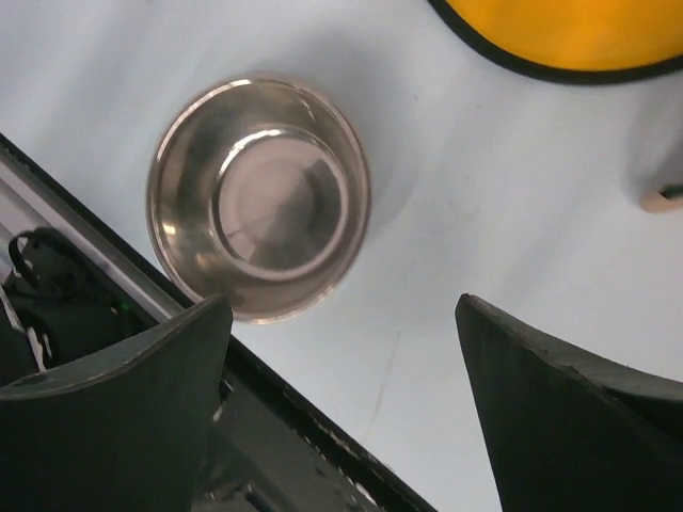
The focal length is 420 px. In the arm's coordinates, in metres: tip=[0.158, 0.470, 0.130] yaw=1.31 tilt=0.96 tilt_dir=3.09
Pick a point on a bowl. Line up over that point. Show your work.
Bowl: at (261, 197)
Going straight down, the gripper lands at: (395, 286)
Gap right in the picture ≈ -0.085 m
Gap up in the picture ≈ 0.058 m
Picture right, in the arm's axes = (cos(yaw), sin(yaw)) = (cos(1.31), sin(1.31)) = (0.258, 0.966)
Picture up, in the arm's axes = (-sin(yaw), cos(yaw)) = (-0.966, 0.258)
Move = gap right × picture right + gap up × picture up = -0.085 × (0.258, 0.966) + 0.058 × (-0.966, 0.258) = (-0.078, -0.067) m
Target = tip + move = (0.158, 0.470) + (-0.078, -0.067) = (0.080, 0.403) m
Length of the move = √((-0.078)² + (-0.067)²) = 0.103 m
Already lined up (within 0.02 m)? 0.103 ≥ 0.02, so no
